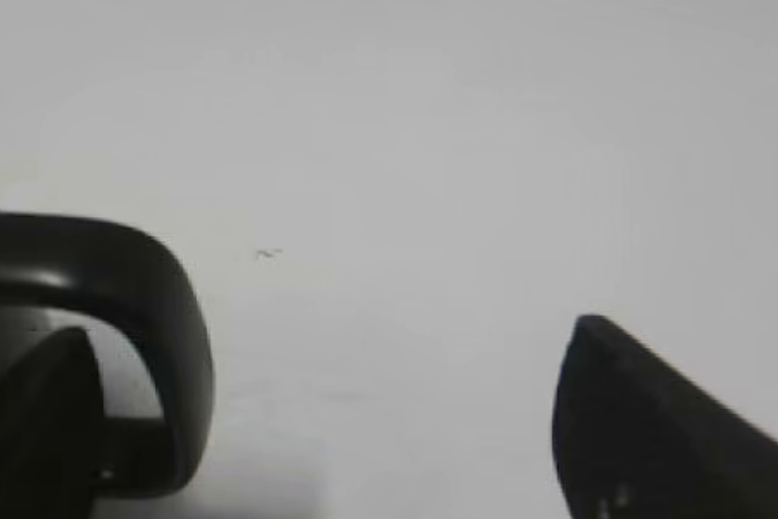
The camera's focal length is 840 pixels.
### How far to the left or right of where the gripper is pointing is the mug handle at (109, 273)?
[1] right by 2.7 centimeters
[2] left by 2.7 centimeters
2

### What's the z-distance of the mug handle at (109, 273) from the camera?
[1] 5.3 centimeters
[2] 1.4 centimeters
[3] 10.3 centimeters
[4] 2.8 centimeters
3

